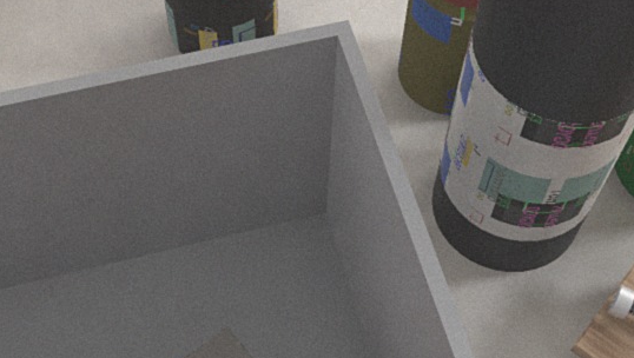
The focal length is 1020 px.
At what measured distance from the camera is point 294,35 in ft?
1.479

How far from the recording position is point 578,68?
1.362 feet

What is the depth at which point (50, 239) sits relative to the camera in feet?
1.756

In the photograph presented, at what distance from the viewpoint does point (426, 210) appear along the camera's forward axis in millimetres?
602

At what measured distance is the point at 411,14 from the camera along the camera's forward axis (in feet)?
1.905

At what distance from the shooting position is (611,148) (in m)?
0.480

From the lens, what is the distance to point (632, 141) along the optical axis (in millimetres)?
584

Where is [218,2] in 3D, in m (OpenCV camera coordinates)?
(-0.057, -0.102, 0.589)

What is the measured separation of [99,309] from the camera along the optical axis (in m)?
0.562

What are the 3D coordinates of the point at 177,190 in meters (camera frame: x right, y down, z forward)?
(-0.073, 0.006, 0.528)

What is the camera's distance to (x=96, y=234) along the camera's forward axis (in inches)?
21.43

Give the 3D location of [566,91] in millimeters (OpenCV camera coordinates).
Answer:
(105, -37, 429)
